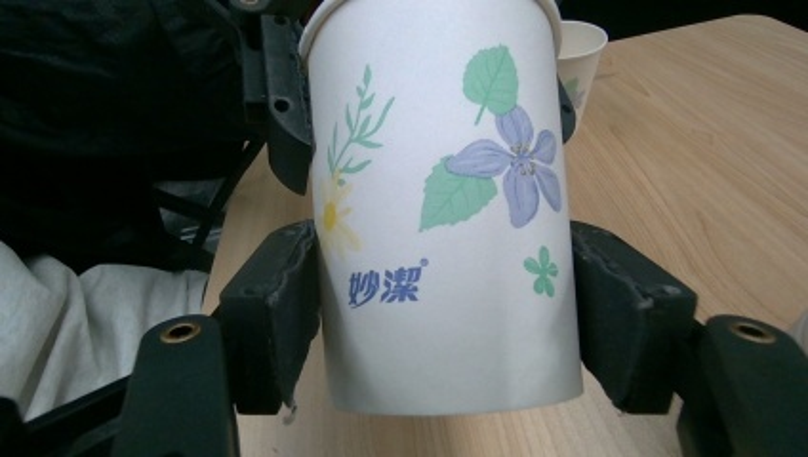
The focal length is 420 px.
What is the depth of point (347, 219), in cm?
7.9
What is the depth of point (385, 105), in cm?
7.7
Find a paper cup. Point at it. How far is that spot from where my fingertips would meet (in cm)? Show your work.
Where the fingertips would meet: at (436, 252), depth ≈ 11.2 cm
Paper cup: at (439, 178), depth ≈ 7.4 cm
Ahead = object depth − fingertip depth = 7.4 − 11.2 = -3.8 cm
Right of the fingertips ≈ -0.2 cm
Down from the fingertips ≈ -1.5 cm
Straight-line distance = √(ahead² + right² + down²) = √((-3.8)² + (-0.2)² + (-1.5)²) = 4.1 cm
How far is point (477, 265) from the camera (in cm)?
7.2
